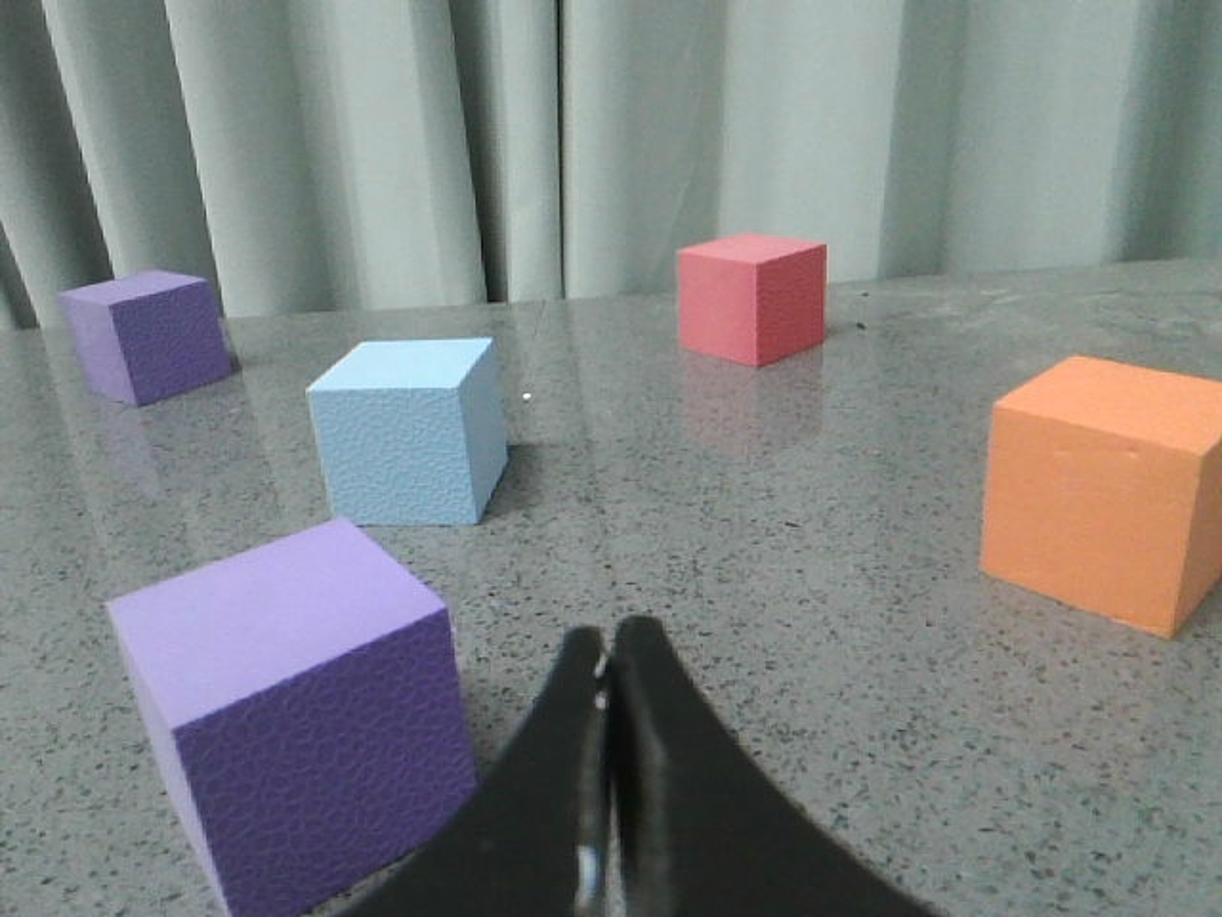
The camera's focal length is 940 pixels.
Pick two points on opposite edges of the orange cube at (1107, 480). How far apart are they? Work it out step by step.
Actual size ≈ 8.3 cm
Endpoints: (1096, 612), (1118, 364)
Size in the image = √((1118 - 1096)² + (612 - 364)²) = 249 px
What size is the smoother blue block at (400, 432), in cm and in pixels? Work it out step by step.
Actual size ≈ 8.2 cm
Endpoints: (315, 435), (504, 429)
Size in the image = √((504 - 315)² + (435 - 429)²) = 189 px
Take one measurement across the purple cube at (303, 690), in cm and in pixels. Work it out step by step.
Actual size ≈ 8.3 cm
Endpoints: (253, 551), (369, 872)
Size in the image = √((369 - 253)² + (872 - 551)²) = 341 px
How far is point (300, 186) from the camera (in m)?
0.700
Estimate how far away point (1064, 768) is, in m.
0.239
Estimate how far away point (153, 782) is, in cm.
25.7
